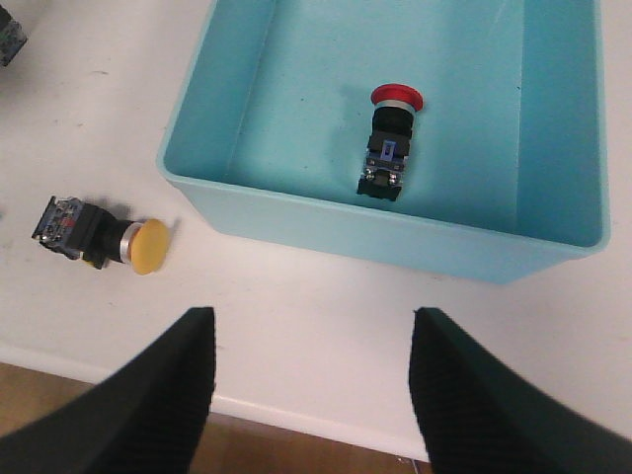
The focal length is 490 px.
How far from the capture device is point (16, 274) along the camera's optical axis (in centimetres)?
35.4

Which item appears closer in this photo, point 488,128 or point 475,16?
point 488,128

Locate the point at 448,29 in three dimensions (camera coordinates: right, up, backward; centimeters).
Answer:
(12.0, 17.4, -43.3)

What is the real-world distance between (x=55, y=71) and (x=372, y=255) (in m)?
0.308

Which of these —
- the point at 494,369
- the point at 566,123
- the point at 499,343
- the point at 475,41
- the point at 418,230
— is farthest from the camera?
the point at 475,41

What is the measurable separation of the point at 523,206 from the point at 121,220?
28.9cm

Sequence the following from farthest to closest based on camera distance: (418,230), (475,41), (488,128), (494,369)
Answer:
(475,41) → (488,128) → (418,230) → (494,369)

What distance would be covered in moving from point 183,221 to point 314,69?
0.562 ft

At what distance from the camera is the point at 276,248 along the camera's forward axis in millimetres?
362

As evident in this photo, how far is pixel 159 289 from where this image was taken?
35.1 cm

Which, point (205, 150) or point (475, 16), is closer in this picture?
point (205, 150)

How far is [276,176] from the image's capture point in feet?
1.257

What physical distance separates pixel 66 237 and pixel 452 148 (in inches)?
11.57

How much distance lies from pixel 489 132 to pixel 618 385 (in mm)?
205

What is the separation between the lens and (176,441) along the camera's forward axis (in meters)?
0.087

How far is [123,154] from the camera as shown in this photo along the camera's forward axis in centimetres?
38.8

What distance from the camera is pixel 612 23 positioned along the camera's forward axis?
1.411 ft

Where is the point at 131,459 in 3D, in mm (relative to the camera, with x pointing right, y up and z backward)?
(-24, -31, -65)

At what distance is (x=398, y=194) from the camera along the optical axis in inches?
14.27

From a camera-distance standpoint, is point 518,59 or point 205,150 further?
point 518,59

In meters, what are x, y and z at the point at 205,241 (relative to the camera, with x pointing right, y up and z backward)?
(-0.080, -0.012, -0.365)

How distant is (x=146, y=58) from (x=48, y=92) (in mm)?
84

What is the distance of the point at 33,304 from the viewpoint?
0.346 meters
